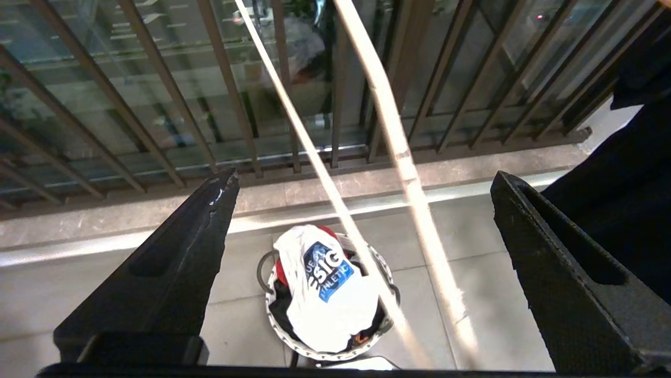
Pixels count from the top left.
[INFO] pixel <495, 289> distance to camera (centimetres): 138
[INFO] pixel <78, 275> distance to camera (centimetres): 134
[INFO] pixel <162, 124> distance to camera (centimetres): 90
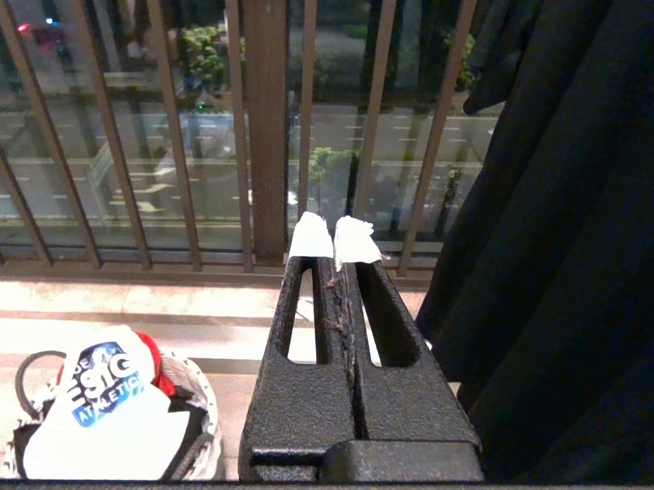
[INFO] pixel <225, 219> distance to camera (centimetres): 108
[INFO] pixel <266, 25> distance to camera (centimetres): 74
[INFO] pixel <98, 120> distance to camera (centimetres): 86
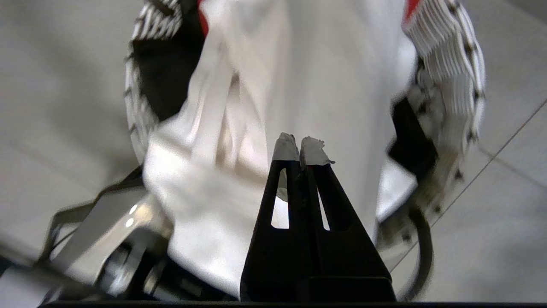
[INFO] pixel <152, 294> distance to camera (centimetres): 51
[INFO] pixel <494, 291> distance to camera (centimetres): 66
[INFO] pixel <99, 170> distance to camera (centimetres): 79
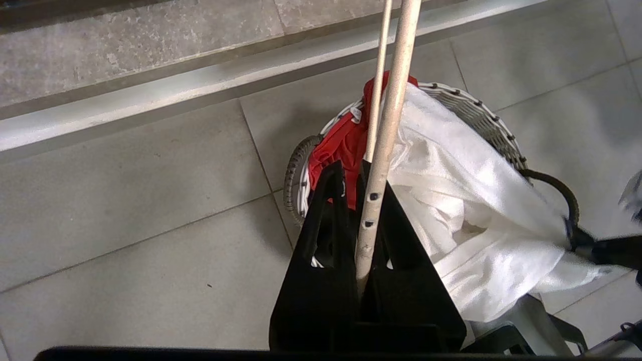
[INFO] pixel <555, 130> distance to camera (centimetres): 98
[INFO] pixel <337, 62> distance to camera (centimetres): 80
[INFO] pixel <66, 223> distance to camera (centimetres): 70
